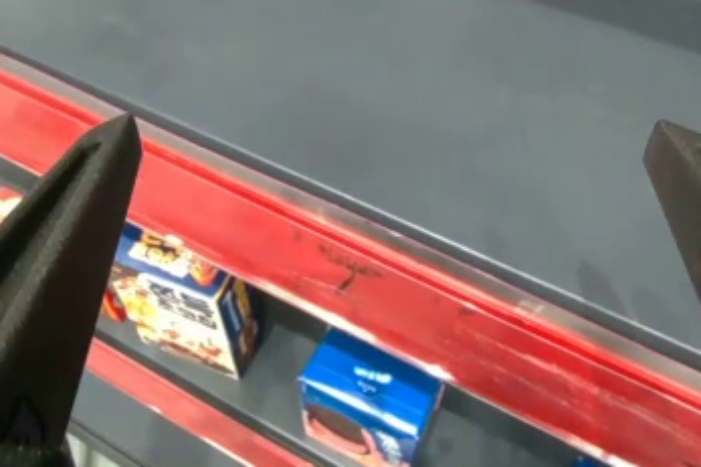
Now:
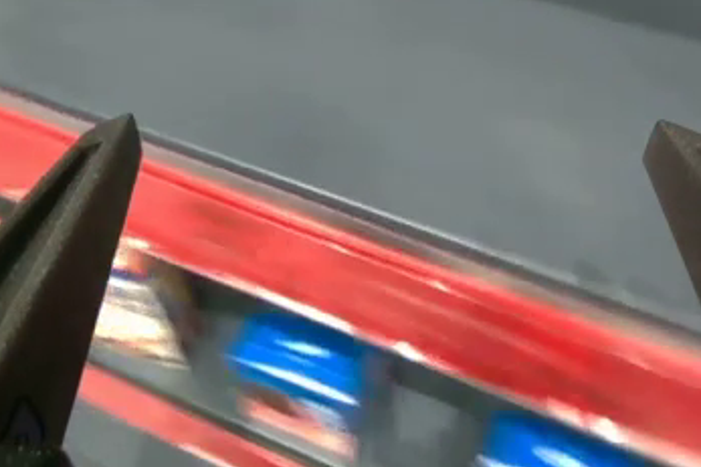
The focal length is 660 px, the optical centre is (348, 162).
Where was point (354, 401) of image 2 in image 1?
[412, 430]
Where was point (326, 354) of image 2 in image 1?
[388, 381]
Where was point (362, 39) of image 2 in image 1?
[476, 74]
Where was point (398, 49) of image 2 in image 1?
[515, 88]
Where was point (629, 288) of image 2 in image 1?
out of view
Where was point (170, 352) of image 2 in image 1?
[229, 363]
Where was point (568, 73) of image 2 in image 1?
[694, 125]
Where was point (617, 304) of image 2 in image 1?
out of view
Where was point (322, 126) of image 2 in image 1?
[436, 166]
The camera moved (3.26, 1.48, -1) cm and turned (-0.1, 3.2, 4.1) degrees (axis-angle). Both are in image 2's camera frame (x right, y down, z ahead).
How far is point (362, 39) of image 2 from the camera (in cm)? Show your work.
In image 1: (476, 74)
Lens distortion: small
With the camera's turn undone = (476, 74) rotated by (0.1, -3.2, -4.1) degrees = (432, 66)
Shift in x = 432 − 362 = 70 px
Pixels from centre = 432 − 348 = 84 px
Depth = (focal length × move right − pixels from centre × move ahead) / shift = (660 × 3.26 − 84 × (-1)) / 70 = (2151.6 − (-84)) / 70 = 2235.6 / 70 = 31.9 cm
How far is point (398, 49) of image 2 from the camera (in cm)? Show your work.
In image 1: (515, 88)
Lens distortion: small
With the camera's turn undone = (515, 88) rotated by (0.1, -3.2, -4.1) degrees = (471, 77)
Shift in x = 471 − 398 = 73 px
Pixels from centre = 471 − 348 = 123 px
Depth = (focal length × move right − pixels from centre × move ahead) / shift = (660 × 3.26 − 123 × (-1)) / 73 = (2151.6 − (-123)) / 73 = 2274.6 / 73 = 31.2 cm
